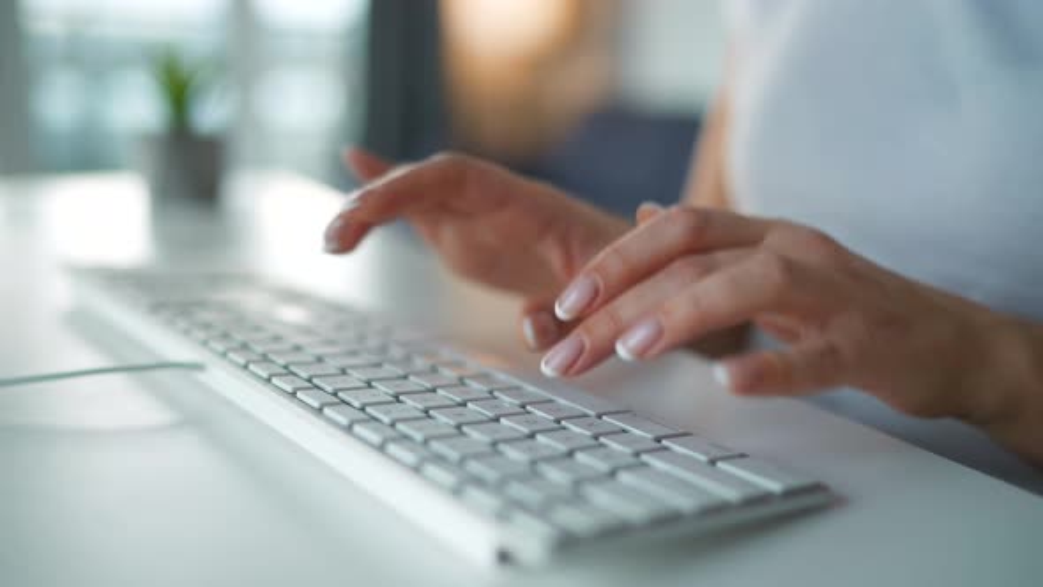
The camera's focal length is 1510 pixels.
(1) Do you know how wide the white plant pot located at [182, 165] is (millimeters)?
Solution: ~80 millimetres.
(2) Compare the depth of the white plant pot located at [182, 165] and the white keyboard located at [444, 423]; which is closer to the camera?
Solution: The white keyboard.
